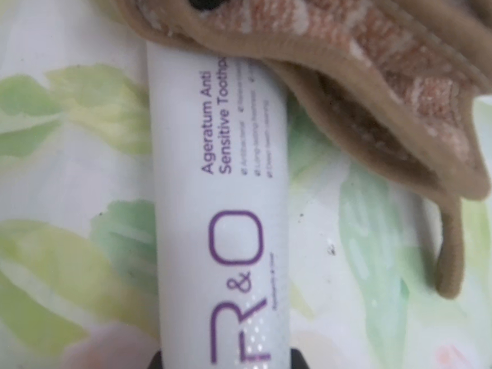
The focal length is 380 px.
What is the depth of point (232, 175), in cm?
8.7
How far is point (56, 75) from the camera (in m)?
0.102
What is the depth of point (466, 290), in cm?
11.7
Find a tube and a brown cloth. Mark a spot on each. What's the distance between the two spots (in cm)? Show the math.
Tube: pixel (218, 111), depth ≈ 9.0 cm
Brown cloth: pixel (375, 15), depth ≈ 8.5 cm
Difference in the image plane ≈ 4.1 cm
Depth difference = 9.0 − 8.5 = 0.5 cm
Straight-line distance = √(difference in the image plane² + depth difference²) = √(4.1² + 0.5²) = 4.1 cm
